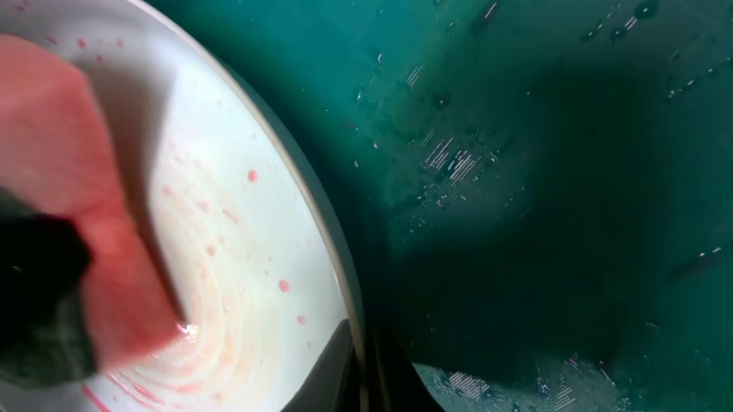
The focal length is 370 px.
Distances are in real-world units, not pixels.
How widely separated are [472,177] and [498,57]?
24mm

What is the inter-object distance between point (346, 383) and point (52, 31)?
0.136 m

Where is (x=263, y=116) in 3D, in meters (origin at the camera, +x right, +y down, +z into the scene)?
(-0.025, -0.022, 0.093)

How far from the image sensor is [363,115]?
8.6 centimetres

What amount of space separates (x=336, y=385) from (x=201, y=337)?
79mm

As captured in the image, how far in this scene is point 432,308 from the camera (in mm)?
89

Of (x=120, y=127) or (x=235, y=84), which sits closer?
(x=235, y=84)

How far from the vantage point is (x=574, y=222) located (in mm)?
74

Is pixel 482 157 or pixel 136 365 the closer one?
pixel 482 157

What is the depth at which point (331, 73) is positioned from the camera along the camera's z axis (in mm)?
87

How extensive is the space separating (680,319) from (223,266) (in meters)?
0.110

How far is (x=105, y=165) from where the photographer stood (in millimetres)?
109

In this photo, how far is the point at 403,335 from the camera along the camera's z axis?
94mm

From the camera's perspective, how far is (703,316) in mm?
69

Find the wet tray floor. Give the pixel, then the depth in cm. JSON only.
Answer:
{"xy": [538, 172], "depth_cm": 7.4}

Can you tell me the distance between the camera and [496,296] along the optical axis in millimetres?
83

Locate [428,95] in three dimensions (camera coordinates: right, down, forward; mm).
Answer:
(14, -23, 79)

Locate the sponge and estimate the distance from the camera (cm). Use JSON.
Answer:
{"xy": [97, 242], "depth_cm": 11.2}
